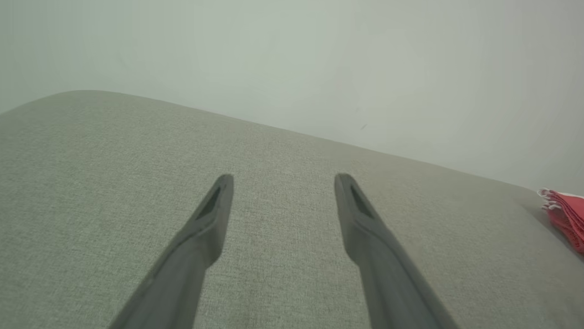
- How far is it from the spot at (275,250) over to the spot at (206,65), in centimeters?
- Approx. 50.7 cm
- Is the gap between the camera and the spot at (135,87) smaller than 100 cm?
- Yep
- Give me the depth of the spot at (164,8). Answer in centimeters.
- Approx. 54.8 cm
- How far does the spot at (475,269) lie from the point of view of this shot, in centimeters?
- Approx. 28.9 cm
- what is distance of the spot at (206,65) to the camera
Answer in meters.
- Approx. 0.605 m
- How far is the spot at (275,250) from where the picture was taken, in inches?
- Approx. 9.3 in
